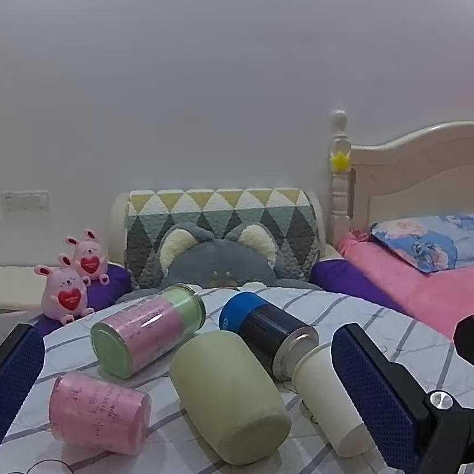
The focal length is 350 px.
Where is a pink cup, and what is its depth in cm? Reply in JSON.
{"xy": [99, 412], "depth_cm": 22.7}
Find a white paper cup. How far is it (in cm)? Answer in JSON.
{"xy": [329, 399], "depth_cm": 23.2}
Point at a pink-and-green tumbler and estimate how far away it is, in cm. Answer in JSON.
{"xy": [147, 337], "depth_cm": 35.0}
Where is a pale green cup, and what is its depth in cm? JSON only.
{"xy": [229, 398], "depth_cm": 23.5}
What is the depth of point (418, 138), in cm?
119.5
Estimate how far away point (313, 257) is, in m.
1.119
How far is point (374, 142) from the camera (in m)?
1.239
